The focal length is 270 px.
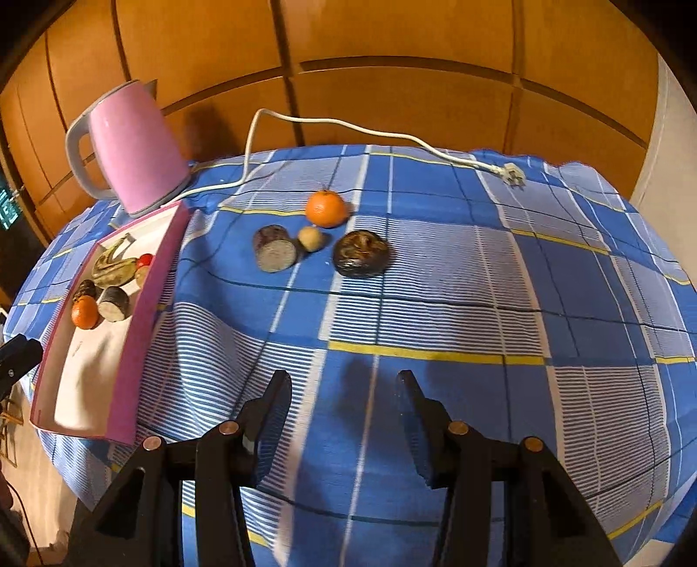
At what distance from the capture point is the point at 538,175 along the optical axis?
1.054ft

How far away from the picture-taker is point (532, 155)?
345mm

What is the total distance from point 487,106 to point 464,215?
259mm

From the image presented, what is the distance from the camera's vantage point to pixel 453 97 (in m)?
0.311

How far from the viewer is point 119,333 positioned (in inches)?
7.75

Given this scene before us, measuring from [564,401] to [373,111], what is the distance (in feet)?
1.530

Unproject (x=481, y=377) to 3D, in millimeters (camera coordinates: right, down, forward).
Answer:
(92, 48, 156)

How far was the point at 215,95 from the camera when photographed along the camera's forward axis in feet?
1.141

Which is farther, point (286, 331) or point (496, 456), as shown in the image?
point (286, 331)

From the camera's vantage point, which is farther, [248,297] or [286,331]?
[248,297]

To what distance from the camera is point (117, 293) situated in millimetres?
199

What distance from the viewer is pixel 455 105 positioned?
12.66 inches

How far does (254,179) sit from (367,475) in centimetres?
38.4

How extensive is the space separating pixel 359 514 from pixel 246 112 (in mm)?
571

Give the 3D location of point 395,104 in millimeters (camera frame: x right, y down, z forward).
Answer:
(86, -329, 345)

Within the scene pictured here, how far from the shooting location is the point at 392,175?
0.315 meters

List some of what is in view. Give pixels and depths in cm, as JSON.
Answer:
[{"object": "small tan fruit", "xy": [311, 239], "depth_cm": 23.3}, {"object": "dark round fruit", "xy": [360, 254], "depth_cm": 20.6}, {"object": "plug", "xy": [514, 177], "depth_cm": 29.1}, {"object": "blue checked cloth", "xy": [479, 305], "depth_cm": 19.1}]

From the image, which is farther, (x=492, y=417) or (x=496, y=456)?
(x=492, y=417)
